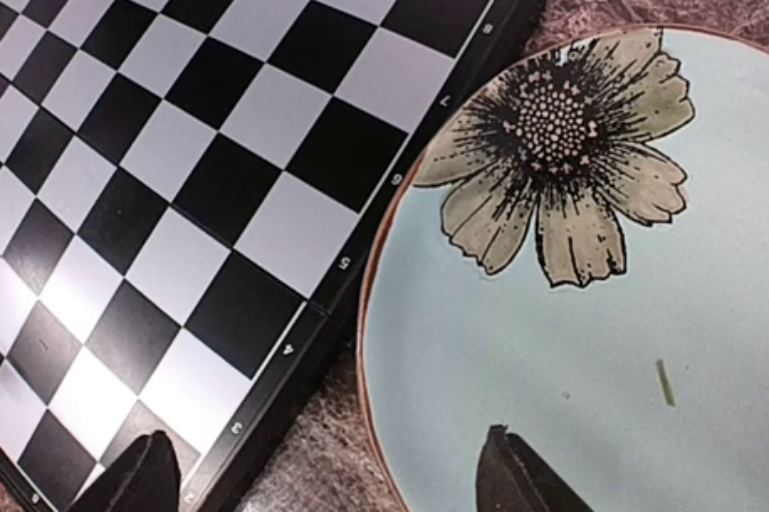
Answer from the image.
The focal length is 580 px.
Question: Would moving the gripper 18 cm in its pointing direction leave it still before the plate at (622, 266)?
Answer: No.

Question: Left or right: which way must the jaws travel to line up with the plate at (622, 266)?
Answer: Confirmed: right.

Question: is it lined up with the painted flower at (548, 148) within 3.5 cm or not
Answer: No.

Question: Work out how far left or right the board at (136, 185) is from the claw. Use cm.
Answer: My estimate is 7.3 cm left.

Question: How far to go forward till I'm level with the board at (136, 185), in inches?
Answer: About 5.0 in.

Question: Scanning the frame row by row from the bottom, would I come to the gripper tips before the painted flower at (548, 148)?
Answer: Yes.

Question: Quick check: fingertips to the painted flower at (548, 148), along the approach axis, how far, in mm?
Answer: 103 mm in the pointing direction.

